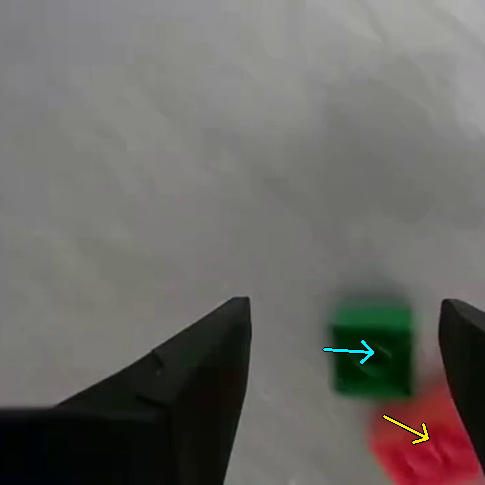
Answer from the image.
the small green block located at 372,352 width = 3.1 cm
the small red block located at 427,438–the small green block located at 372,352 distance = 4.5 cm
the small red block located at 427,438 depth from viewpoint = 17.5 cm
